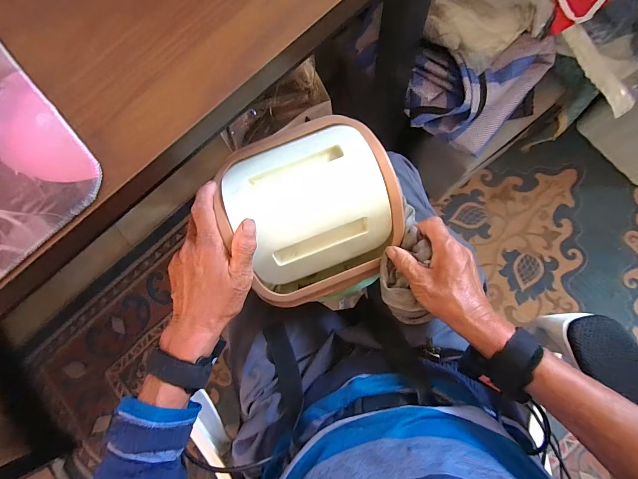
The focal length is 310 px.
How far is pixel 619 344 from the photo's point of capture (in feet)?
1.03

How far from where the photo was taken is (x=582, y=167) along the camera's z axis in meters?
0.96

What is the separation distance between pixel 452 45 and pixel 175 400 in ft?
2.35

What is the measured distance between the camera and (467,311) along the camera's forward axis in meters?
0.30

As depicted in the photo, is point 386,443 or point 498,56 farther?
point 498,56

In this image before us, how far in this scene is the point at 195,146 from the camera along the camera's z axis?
0.986 feet

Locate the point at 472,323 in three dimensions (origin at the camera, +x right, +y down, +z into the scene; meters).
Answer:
(0.151, 0.083, 0.299)

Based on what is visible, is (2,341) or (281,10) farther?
(2,341)

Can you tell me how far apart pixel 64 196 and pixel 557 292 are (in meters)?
1.17

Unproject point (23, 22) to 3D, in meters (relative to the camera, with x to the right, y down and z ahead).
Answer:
(-0.298, -0.218, 0.324)

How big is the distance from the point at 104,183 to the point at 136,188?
0.079 feet

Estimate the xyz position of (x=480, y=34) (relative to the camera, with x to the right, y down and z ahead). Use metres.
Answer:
(0.311, -0.392, 0.596)

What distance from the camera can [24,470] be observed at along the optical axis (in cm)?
88.7

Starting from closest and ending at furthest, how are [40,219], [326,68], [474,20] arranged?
[40,219] < [474,20] < [326,68]

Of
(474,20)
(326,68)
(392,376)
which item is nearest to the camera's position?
(392,376)

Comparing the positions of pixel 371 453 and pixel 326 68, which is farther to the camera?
pixel 326 68

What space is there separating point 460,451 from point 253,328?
0.29 m

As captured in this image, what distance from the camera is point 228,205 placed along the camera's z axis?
0.35 meters

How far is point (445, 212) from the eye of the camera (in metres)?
1.00

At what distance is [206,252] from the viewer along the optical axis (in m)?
0.33

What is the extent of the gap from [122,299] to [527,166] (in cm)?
140.3

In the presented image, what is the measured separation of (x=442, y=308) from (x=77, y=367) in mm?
1251

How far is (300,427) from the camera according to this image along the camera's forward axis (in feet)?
1.19
